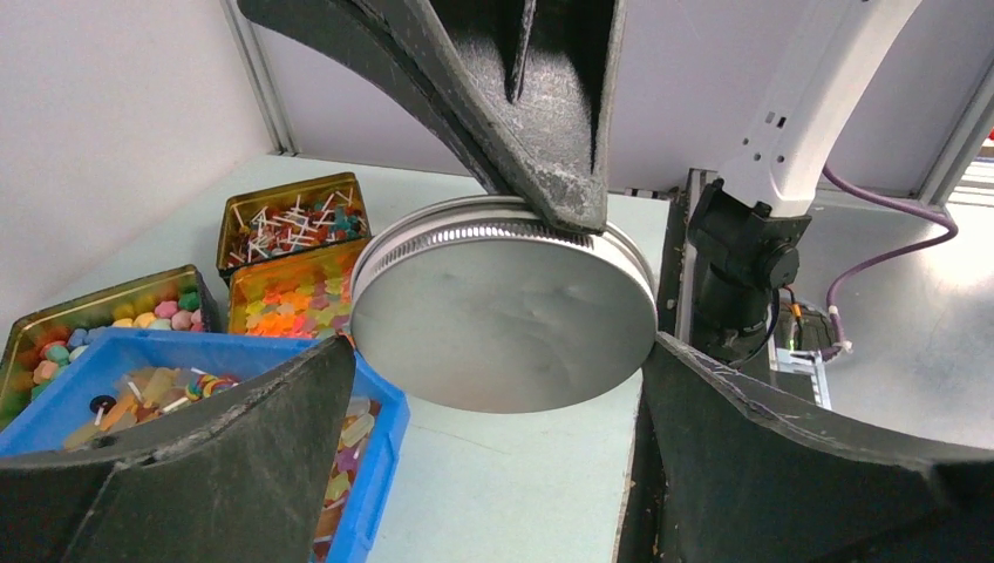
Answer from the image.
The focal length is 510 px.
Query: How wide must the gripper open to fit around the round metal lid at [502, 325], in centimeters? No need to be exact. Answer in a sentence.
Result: The round metal lid at [502, 325] has a width of 7 cm.
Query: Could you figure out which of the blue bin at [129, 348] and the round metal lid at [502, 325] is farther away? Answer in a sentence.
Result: As for the blue bin at [129, 348] and the round metal lid at [502, 325], the farther away is the blue bin.
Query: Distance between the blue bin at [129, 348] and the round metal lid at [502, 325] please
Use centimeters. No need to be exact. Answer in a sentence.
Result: As the crow flies, the blue bin at [129, 348] to the round metal lid at [502, 325] is 40 cm.
